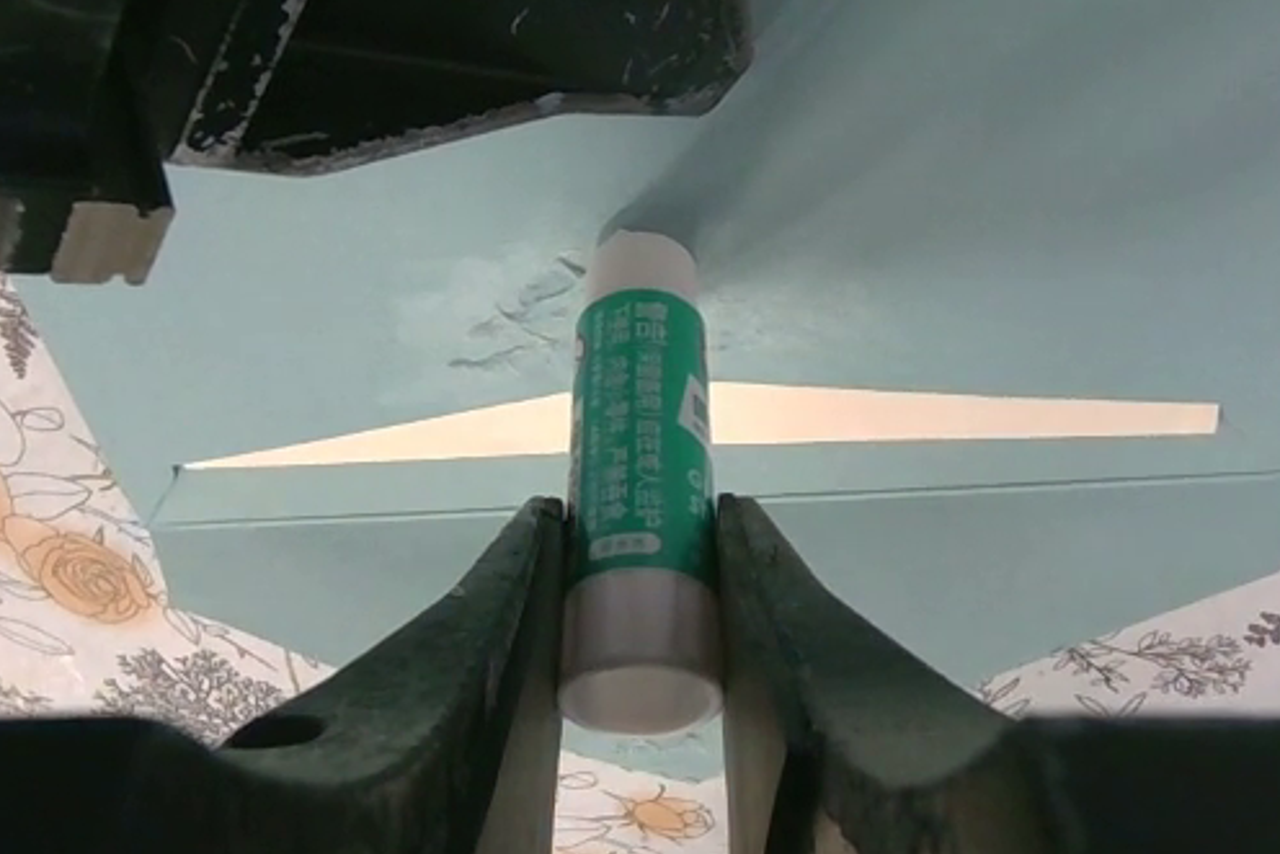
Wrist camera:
Determine the physical width of the glue stick. (Unit: cm)
Around 1.7 cm across.
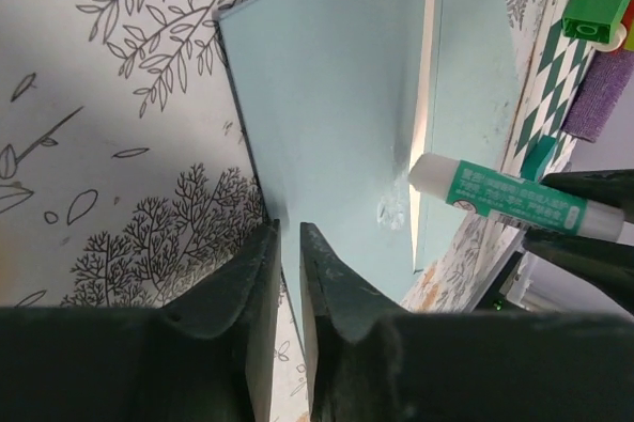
Determine the physical width of the green glue stick. (Unit: cm)
Around 1.9 cm across.
